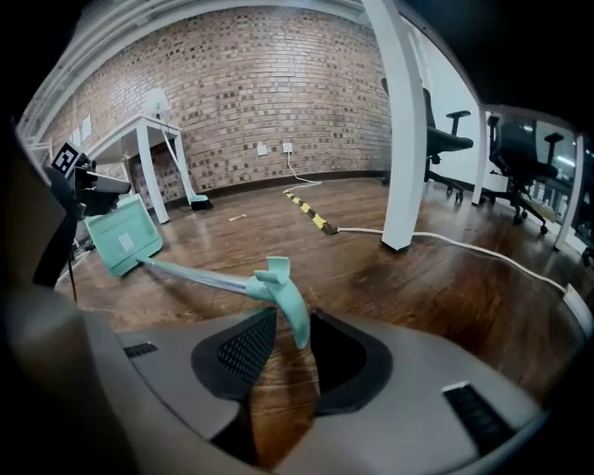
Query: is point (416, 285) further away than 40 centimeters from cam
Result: No
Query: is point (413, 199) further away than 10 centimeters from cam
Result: Yes
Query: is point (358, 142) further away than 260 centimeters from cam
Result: No
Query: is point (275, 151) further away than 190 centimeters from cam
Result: No
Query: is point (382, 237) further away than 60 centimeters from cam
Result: No
